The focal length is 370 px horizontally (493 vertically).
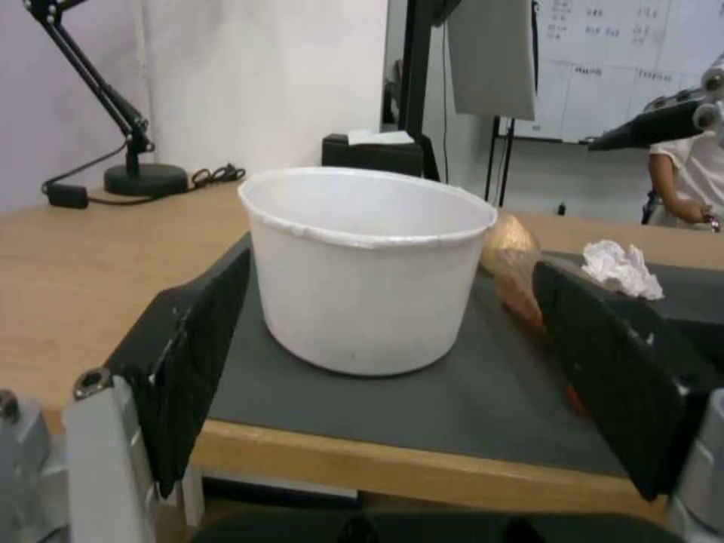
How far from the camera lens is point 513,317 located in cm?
38.9

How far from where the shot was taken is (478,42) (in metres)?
1.761

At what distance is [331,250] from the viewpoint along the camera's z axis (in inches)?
9.62

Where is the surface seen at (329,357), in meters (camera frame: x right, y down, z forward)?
(-0.024, 0.049, 0.283)

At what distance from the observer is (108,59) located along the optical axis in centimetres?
78.8

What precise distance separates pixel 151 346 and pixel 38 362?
28.4 centimetres

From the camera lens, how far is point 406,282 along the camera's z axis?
0.255 metres

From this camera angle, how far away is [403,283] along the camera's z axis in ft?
0.837

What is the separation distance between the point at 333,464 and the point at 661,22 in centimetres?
340.0

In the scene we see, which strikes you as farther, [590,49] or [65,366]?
[590,49]

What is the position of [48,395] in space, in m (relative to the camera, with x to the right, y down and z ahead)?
(-0.219, 0.065, 0.253)

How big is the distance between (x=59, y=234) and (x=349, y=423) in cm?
47.7

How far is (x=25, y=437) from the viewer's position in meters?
0.070

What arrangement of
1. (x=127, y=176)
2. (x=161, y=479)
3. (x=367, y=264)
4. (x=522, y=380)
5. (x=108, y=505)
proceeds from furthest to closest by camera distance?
(x=127, y=176), (x=522, y=380), (x=367, y=264), (x=161, y=479), (x=108, y=505)

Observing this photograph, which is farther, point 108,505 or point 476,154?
point 476,154

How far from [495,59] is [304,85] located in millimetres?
1277

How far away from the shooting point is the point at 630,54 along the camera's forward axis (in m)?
2.592

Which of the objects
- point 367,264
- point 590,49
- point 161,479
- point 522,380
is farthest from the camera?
point 590,49

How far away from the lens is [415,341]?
0.931ft

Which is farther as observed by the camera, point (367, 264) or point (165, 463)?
point (367, 264)

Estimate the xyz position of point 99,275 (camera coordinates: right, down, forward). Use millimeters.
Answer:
(-290, 3, 403)

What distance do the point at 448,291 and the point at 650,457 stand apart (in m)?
0.203

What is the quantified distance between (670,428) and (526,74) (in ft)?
6.062
